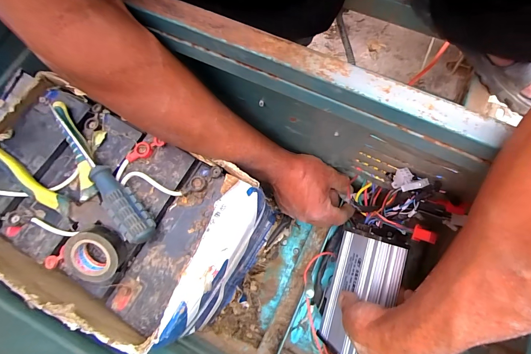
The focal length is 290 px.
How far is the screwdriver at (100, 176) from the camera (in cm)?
31.7
